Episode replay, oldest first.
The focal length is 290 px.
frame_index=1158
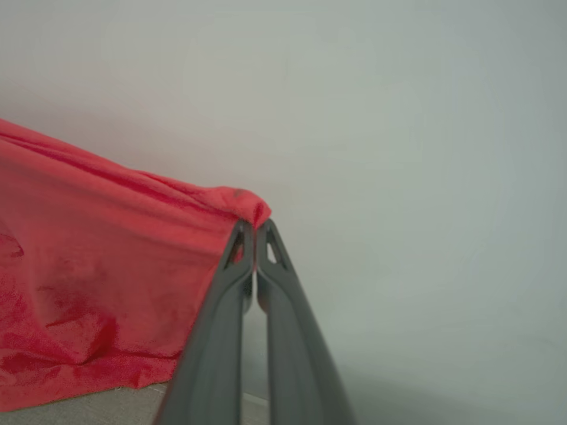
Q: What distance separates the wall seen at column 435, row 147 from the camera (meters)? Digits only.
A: 0.216
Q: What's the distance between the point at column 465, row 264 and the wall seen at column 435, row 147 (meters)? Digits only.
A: 0.116
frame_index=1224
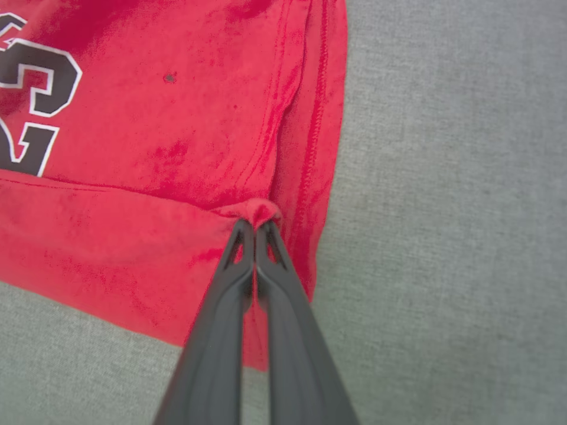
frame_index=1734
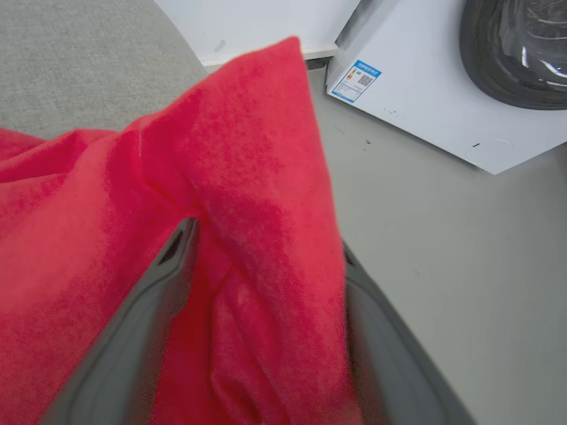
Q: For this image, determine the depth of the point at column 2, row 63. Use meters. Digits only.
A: 0.127
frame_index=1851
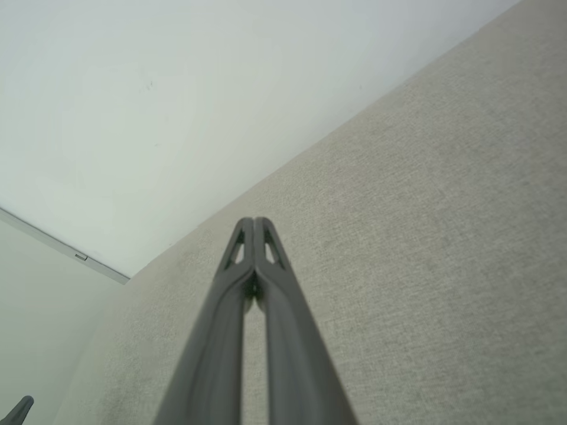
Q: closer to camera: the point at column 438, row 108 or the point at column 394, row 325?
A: point at column 394, row 325
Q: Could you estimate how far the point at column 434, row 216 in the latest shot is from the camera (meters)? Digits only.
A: 0.235
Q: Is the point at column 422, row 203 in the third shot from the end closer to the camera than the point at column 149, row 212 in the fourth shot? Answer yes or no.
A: Yes
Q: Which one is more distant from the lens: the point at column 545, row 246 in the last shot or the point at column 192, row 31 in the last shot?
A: point at column 192, row 31 in the last shot
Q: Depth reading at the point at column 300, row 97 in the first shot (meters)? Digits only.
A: 0.204
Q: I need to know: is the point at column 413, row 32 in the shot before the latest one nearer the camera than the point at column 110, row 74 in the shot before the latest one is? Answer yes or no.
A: No
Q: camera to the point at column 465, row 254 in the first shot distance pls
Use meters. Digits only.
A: 0.262
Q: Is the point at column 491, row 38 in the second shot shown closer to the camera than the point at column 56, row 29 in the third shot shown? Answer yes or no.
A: No
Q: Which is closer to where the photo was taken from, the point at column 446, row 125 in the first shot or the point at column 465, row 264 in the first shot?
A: point at column 446, row 125 in the first shot
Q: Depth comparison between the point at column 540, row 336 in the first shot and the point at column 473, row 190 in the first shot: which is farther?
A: point at column 540, row 336 in the first shot
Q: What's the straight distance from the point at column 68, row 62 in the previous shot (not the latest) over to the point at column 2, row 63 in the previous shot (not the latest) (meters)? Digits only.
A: 0.030
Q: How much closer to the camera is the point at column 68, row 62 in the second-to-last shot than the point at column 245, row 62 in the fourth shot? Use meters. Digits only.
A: 0.401
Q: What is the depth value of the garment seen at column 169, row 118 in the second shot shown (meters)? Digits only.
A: 0.165
